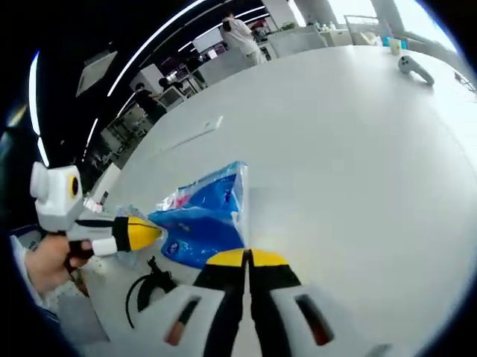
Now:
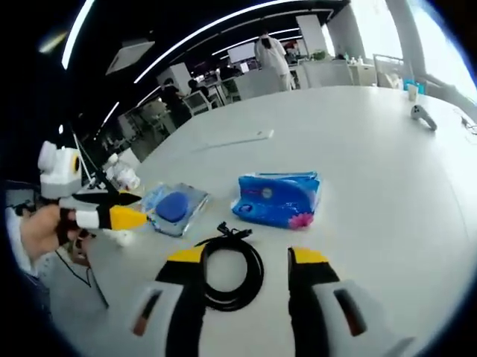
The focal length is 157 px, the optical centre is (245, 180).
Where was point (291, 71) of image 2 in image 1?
[262, 49]
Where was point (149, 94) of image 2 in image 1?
[126, 102]
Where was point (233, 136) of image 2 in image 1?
[184, 134]
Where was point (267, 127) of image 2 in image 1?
[219, 115]
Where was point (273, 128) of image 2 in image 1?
[224, 114]
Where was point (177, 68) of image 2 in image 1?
[148, 70]
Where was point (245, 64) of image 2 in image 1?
[213, 51]
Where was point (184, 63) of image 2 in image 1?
[154, 64]
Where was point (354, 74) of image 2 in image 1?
[328, 40]
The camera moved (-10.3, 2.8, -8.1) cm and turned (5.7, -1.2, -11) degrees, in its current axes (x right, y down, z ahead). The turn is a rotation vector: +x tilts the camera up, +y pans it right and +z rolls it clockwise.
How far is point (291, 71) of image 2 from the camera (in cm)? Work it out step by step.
Match in image 1: (262, 49)
Lens distortion: too large to triangulate
Depth by eye ≈ 226.2 cm
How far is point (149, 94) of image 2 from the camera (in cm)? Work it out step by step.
Match in image 1: (126, 102)
Lens distortion: too large to triangulate
Depth by eye ≈ 442.1 cm
